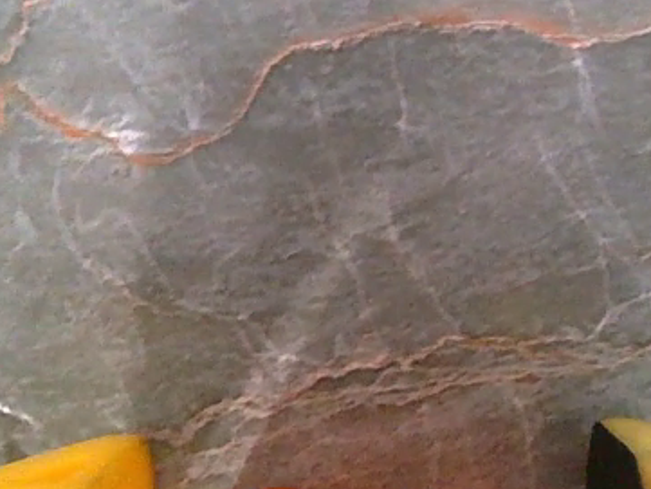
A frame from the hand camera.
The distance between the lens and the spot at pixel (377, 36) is 8.3 centimeters.
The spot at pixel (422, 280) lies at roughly 8.9 centimeters from the camera.
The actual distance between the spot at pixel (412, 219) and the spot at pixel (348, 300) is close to 1.3 centimeters.
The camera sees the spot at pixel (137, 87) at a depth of 8.6 centimeters.
